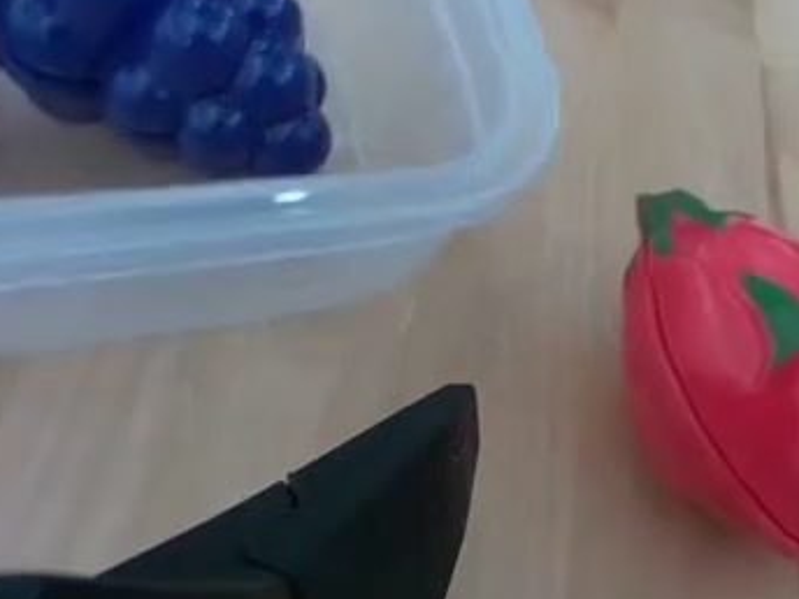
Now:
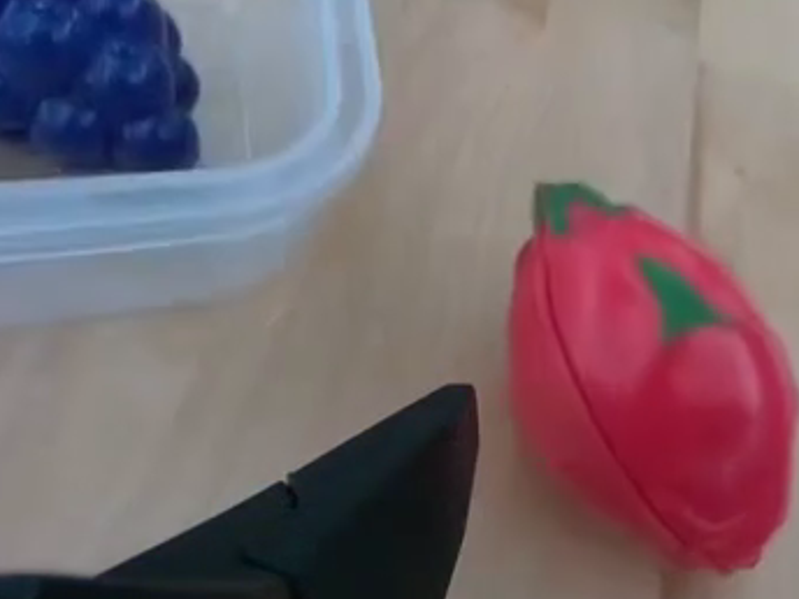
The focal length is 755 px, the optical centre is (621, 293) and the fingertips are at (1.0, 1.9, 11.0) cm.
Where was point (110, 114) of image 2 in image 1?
[257, 117]
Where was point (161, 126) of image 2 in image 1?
[302, 128]
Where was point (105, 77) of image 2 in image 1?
[254, 78]
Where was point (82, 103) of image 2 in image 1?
[231, 105]
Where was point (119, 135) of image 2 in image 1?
[262, 138]
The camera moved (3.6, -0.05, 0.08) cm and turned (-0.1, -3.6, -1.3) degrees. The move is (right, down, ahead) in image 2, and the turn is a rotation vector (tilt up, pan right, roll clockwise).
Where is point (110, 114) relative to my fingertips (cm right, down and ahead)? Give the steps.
In image 1: (257, 117)
Lens distortion: small
Corrected for the turn = (257, 117) rotated by (0.1, 3.6, 1.3) degrees = (318, 113)
Disparity in x = 318 - 110 = 208 px
Pixels from centre = 318 - 621 = -303 px
Depth = (focal length * move right - pixels from centre * move ahead) / disparity = (755 * 3.6 - (-303) * 0.08) / 208 = (2718 - (-24.24)) / 208 = 2742.24 / 208 = 13.2 cm
Right of the camera: about -9.1 cm
Down from the camera: about -3.2 cm
Offset = (right, down, depth) - fingertips = (-9.1, -3.2, 13.2) - (1.0, 1.9, 11.0) = (-10.1, -5.1, 2.2) cm
Would the fingertips close on that exact spot? no
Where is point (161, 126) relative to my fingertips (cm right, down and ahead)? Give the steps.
In image 1: (302, 128)
Lens distortion: small
Corrected for the turn = (302, 128) rotated by (0.1, 3.6, 1.3) degrees = (360, 124)
Disparity in x = 360 - 161 = 199 px
Pixels from centre = 360 - 621 = -261 px
Depth = (focal length * move right - pixels from centre * move ahead) / disparity = (755 * 3.6 - (-261) * 0.08) / 199 = (2718 - (-20.88)) / 199 = 2738.88 / 199 = 13.8 cm
Right of the camera = (x - centre x) * depth / focal length = (161 - 621) * 13.8 / 755 = -8.4 cm
Down from the camera = (y - centre y) * depth / focal length = (126 - 293) * 13.8 / 755 = -3.1 cm
Offset = (right, down, depth) - fingertips = (-8.4, -3.1, 13.8) - (1.0, 1.9, 11.0) = (-9.4, -5.0, 2.8) cm
Would the fingertips close on that exact spot? no
